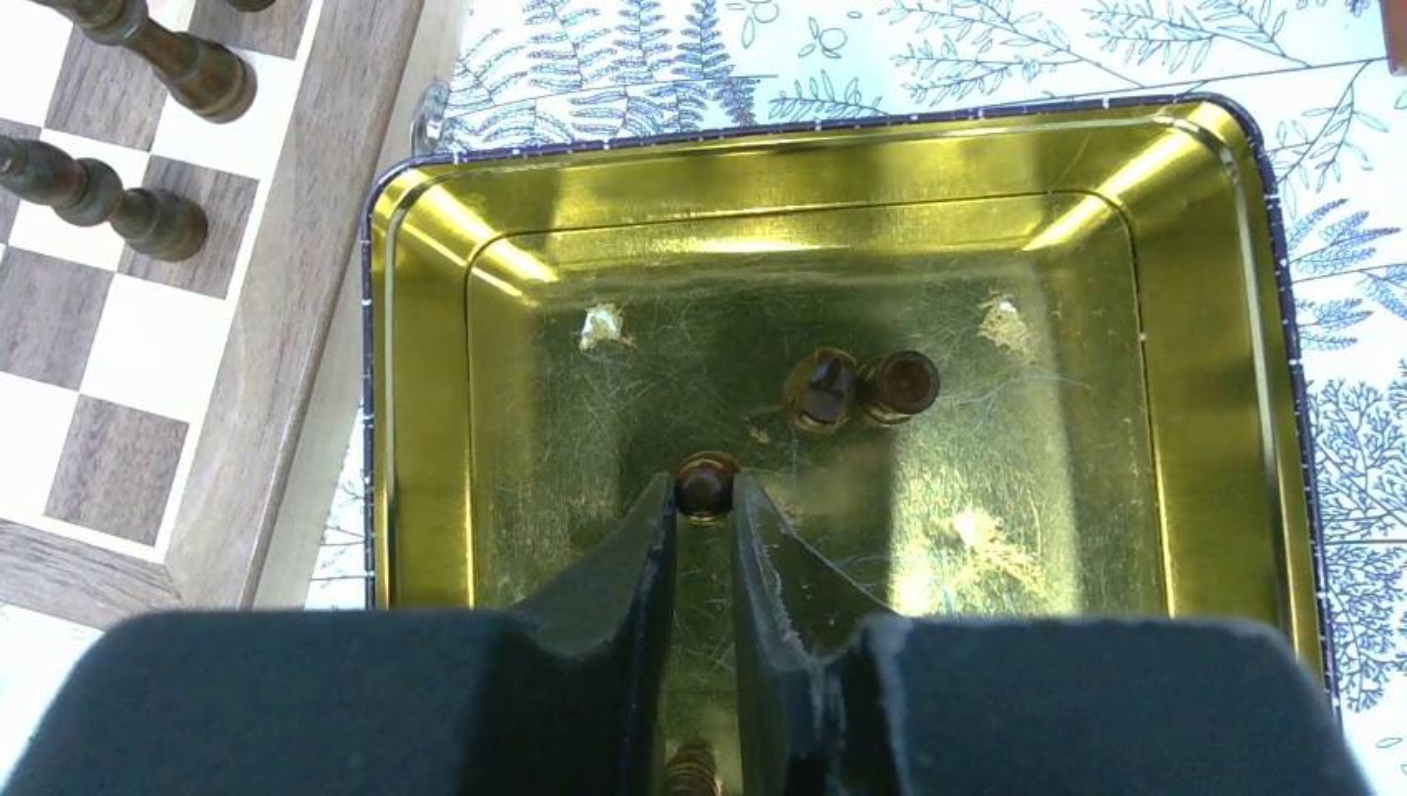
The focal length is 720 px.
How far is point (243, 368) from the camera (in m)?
0.171
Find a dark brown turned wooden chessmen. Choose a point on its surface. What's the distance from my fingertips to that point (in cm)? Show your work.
Where the fingertips would meet: at (706, 494), depth ≈ 14.9 cm
Dark brown turned wooden chessmen: at (153, 216), depth ≈ 16.0 cm
Forward = object depth − fingertip depth = 16.0 − 14.9 = 1.1 cm
Right of the fingertips ≈ -12.5 cm
Down from the fingertips ≈ -6.1 cm
Straight-line distance = √(forward² + right² + down²) = √(1.1² + (-12.5)² + (-6.1)²) = 14.0 cm
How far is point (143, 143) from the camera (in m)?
0.176
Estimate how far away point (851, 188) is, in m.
0.159
